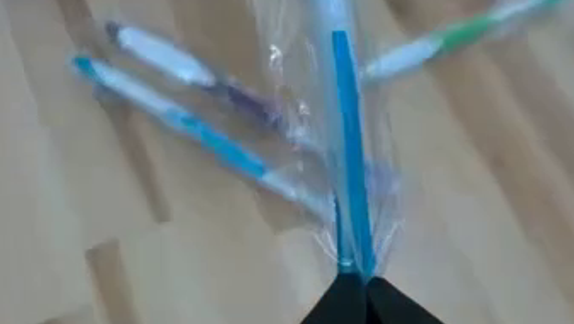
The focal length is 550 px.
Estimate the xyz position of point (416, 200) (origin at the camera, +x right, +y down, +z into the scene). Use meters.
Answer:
(0.071, 0.021, 0.302)

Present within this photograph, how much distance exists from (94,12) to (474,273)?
0.256 m

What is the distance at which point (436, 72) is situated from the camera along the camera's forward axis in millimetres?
345

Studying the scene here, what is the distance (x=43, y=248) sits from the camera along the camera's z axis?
0.852ft

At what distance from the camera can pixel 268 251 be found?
0.276m

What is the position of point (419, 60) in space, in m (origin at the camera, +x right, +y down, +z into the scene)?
(0.082, -0.062, 0.343)

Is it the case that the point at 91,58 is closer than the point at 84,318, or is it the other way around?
the point at 84,318

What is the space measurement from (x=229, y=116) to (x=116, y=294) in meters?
0.109

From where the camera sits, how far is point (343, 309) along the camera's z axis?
0.279 ft

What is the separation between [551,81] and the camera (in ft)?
1.171

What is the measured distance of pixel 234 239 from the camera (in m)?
0.276

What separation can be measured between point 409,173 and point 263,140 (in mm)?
84

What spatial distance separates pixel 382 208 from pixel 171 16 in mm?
166

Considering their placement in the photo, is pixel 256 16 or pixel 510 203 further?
pixel 256 16

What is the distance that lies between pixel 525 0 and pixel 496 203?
0.156 metres

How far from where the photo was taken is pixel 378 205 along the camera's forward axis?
0.295 meters

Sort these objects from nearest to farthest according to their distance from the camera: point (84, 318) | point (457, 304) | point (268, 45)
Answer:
point (84, 318) → point (457, 304) → point (268, 45)

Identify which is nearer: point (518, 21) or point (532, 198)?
point (532, 198)

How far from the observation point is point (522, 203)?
31.1 cm

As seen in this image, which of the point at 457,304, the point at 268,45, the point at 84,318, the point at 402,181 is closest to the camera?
the point at 84,318

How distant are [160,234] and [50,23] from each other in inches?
5.50

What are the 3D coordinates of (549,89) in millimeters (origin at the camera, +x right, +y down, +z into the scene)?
(169, -46, 353)

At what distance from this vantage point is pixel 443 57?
351 millimetres
